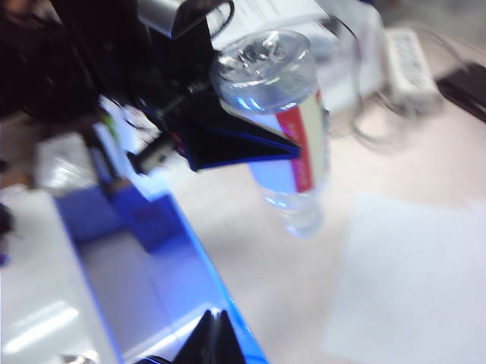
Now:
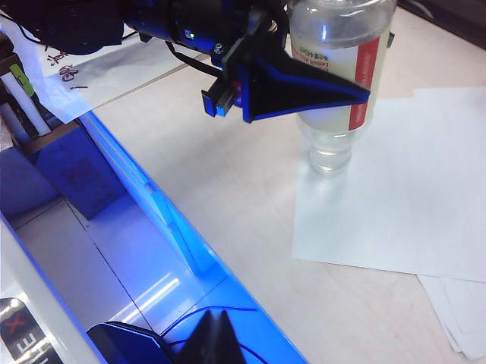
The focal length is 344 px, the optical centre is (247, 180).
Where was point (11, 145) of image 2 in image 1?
[96, 183]
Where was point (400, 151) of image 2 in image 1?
[448, 268]
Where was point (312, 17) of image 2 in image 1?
moved
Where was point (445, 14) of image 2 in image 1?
out of view
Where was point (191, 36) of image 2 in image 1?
moved
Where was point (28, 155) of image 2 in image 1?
[107, 193]
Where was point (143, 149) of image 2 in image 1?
[209, 232]
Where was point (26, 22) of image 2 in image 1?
moved
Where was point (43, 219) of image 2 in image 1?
[110, 247]
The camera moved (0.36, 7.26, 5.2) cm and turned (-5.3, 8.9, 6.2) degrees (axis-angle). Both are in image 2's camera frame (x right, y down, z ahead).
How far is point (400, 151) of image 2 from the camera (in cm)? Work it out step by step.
Match in image 1: (448, 268)
Lens distortion: small
Corrected for the turn = (448, 268) rotated by (5.3, -8.9, -6.2) degrees = (385, 212)
Shift in y = 212 − 151 = 61 px
Pixels from centre = 212 − 180 = 32 px
Depth = (focal length × move down − pixels from centre × move ahead) / shift = (344 × 7.26 − 32 × 5.2) / 61 = (2497.44 − 166.4) / 61 = 2331.04 / 61 = 38.2 cm
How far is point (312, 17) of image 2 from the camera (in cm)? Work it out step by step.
Match in image 1: it moved, so can't triangulate
Depth ≈ 22.4 cm
